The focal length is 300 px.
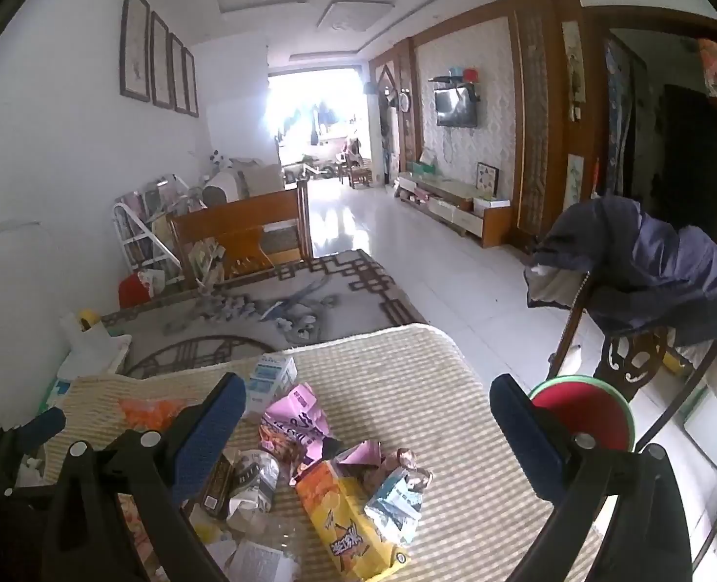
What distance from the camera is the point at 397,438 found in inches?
13.35

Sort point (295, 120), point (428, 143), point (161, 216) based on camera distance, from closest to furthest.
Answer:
point (161, 216), point (428, 143), point (295, 120)

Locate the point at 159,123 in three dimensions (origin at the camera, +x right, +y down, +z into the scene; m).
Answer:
(-1.303, -1.087, 1.402)

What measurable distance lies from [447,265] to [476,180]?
1.239 m

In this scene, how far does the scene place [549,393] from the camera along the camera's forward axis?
1.518 feet

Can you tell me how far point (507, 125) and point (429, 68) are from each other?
1541mm

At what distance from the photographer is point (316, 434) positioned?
267 mm

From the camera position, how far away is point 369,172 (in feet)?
15.913

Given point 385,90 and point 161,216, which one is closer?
point 161,216

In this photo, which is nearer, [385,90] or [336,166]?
[385,90]

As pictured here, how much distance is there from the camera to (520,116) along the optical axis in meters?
1.910

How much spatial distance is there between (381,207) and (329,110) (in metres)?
2.459

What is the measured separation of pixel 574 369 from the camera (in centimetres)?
66.6

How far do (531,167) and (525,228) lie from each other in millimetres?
552

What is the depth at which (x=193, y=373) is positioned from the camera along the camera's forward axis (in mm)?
462

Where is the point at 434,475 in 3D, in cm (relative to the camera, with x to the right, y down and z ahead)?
(8.5, 21.0, 28.8)

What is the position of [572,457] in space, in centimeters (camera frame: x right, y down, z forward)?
(5.6, 4.4, 5.4)

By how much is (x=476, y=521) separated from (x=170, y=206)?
1768 mm

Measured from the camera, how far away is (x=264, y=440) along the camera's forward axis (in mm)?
290

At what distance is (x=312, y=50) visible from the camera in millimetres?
3391

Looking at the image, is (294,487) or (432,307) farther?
(432,307)

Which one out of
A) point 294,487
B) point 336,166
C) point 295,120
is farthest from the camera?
point 336,166

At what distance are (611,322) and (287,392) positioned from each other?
0.658 metres
